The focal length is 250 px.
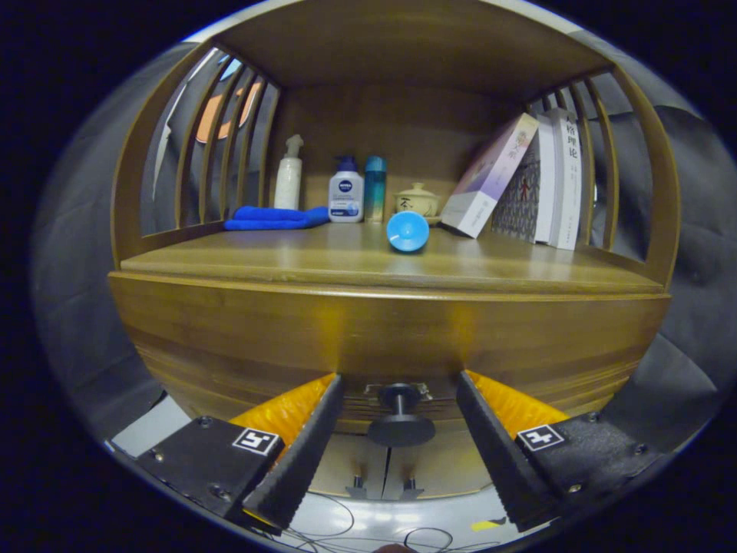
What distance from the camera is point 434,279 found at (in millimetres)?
120

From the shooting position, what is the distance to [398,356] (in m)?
0.128

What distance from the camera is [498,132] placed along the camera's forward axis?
0.302 meters

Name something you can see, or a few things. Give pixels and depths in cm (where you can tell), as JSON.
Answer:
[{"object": "folded blue cloth", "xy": [275, 218], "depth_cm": 32.6}, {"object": "dark round drawer knob", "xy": [401, 418]}, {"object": "wooden countertop", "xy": [269, 256], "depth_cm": 15.6}, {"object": "small blue bowl", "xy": [408, 230], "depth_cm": 17.2}]

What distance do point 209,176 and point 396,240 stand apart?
0.294 m

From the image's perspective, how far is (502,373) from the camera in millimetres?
130

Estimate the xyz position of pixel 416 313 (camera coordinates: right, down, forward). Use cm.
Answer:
(2.3, 2.1, 11.7)

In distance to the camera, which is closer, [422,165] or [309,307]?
[309,307]

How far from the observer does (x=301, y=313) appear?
0.399 ft

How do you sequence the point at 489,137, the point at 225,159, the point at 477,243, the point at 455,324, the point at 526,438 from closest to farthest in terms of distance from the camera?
the point at 526,438 → the point at 455,324 → the point at 477,243 → the point at 225,159 → the point at 489,137

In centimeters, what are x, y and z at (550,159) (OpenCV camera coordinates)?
(25.3, -19.8, 24.0)

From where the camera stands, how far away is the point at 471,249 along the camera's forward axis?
0.683 ft

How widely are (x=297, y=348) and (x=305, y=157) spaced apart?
1.442ft

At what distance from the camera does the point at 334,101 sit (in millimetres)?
374

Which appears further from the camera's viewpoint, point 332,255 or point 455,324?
point 332,255

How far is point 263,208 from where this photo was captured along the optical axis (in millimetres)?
335

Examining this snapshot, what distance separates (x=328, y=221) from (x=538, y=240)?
348mm

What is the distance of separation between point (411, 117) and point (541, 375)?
1.666 ft
